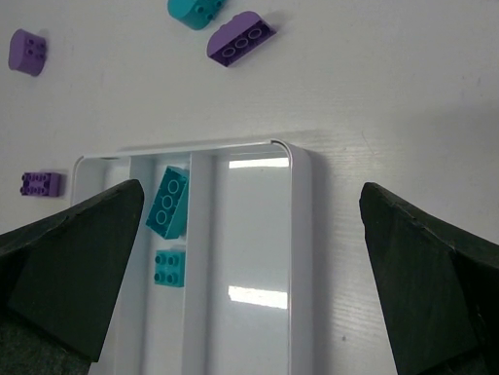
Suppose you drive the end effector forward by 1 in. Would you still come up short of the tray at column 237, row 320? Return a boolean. False
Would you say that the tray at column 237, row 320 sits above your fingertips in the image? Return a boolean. False.
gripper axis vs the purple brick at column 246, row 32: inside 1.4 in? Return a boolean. False
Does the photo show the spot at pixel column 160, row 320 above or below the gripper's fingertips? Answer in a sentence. In the photo, the spot at pixel column 160, row 320 is below the gripper's fingertips.
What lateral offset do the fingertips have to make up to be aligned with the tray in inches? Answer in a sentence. Lining my fingers up with the tray takes a sideways move of 0.7 in left.
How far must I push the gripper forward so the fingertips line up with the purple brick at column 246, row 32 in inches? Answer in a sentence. Along the gripper's pointing direction, the purple brick at column 246, row 32 lies ahead of the fingertips by 9.0 in.
